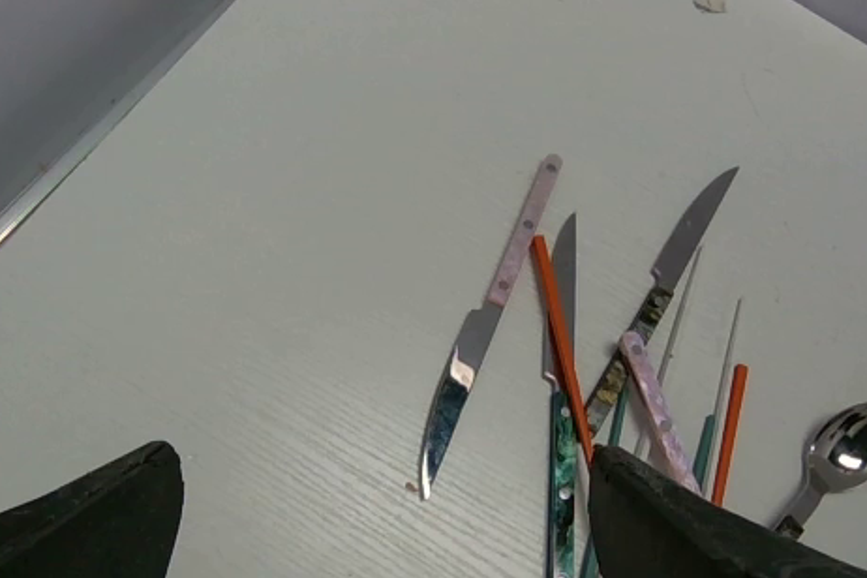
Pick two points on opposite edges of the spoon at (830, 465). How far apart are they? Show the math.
Physical size ≈ 3.3 cm
Opposite edges: (811, 441), (849, 488)
Size in the image = √((849 − 811)² + (488 − 441)²) = 60 px
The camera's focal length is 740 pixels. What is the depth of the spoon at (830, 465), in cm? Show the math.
Distance = focal length × physical size / size in the image = 740 × 3.3 / 60 = 40.7 cm
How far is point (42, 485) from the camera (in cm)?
35.3
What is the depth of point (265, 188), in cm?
42.7
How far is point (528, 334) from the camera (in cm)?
42.7
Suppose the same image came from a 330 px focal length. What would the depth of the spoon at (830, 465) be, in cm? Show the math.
Distance = focal length × physical size / size in the image = 330 × 3.3 / 60 = 18.1 cm
